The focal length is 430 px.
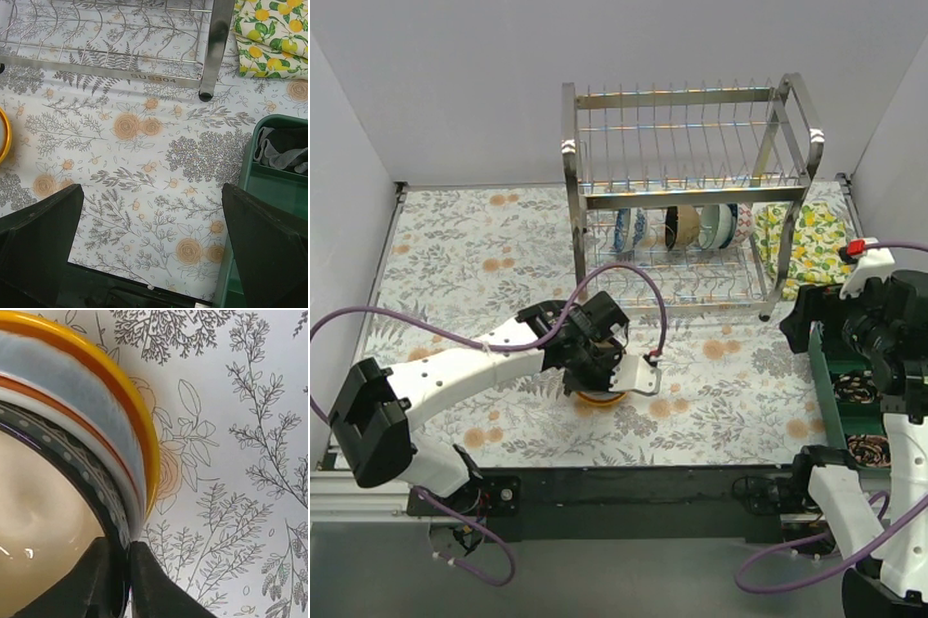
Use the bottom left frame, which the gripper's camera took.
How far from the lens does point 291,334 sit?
0.671 ft

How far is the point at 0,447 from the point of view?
0.16 meters

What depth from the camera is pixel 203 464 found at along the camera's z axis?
0.770 feet

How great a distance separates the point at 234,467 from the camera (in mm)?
235

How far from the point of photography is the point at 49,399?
0.12 meters

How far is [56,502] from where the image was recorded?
17.0 cm

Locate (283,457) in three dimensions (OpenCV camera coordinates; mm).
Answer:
(69, -3, 232)

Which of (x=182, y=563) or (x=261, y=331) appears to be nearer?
(x=261, y=331)

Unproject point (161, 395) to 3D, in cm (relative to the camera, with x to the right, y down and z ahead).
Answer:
(0.4, -3.4, 21.8)

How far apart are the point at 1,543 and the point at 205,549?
0.13 metres

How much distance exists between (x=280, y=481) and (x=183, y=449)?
0.186 ft

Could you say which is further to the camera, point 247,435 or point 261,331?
point 247,435

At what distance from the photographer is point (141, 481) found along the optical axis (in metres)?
0.15

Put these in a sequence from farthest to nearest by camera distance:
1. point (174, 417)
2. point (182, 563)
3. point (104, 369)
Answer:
point (182, 563)
point (174, 417)
point (104, 369)

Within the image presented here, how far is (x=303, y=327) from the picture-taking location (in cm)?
20.3

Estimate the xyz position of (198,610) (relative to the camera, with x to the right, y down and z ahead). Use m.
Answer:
(0.009, 0.029, 0.084)

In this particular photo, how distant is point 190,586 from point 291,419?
0.403 feet

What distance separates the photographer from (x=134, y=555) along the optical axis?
0.411 feet

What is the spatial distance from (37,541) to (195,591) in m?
0.14

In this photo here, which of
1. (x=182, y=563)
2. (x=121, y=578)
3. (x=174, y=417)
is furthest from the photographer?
(x=182, y=563)

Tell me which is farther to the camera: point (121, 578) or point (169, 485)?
point (169, 485)

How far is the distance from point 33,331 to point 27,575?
9.8 cm

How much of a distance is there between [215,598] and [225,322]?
17.1 centimetres
